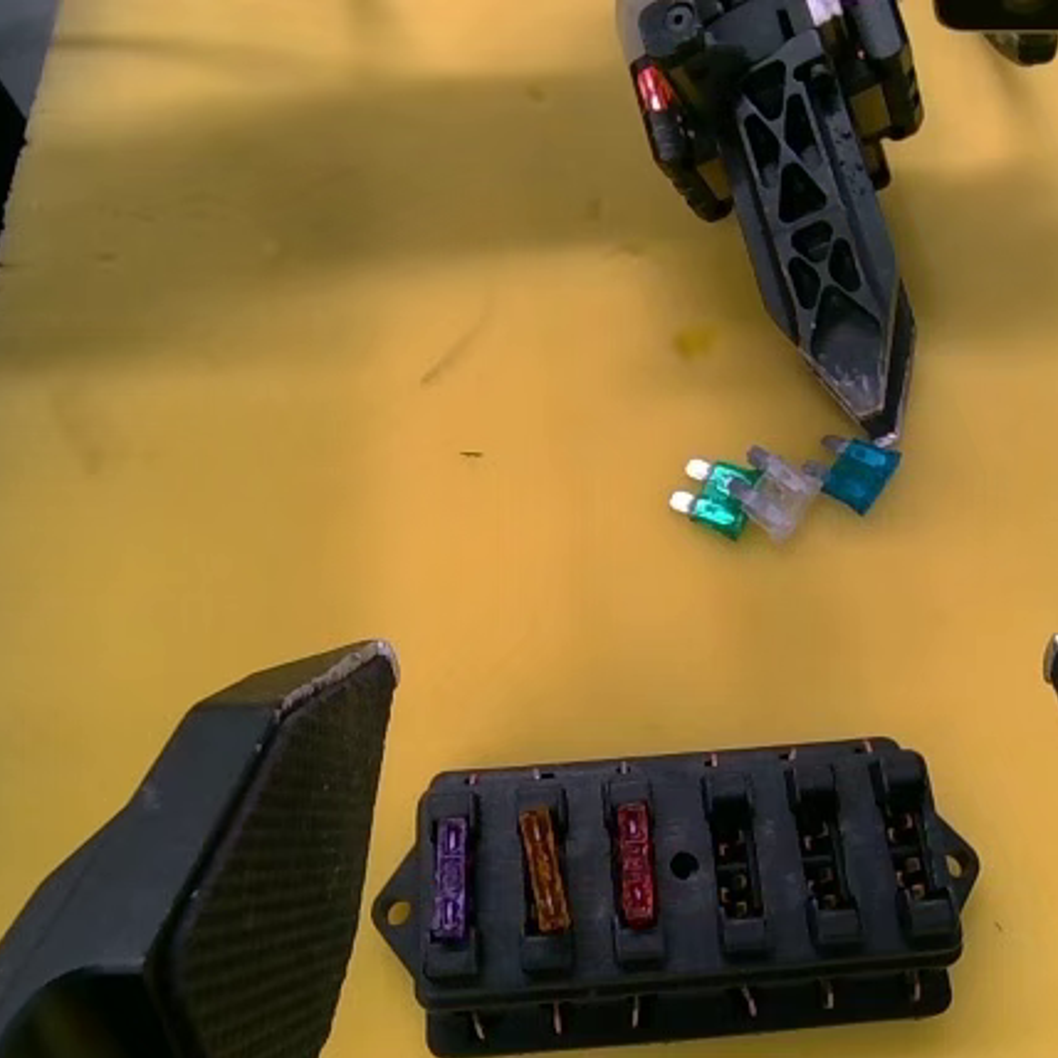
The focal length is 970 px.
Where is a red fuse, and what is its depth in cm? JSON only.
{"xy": [634, 851], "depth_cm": 15.9}
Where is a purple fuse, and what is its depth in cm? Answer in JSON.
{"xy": [448, 925], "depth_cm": 15.6}
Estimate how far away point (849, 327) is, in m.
0.230
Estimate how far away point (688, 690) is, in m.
0.204
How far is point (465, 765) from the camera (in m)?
0.196
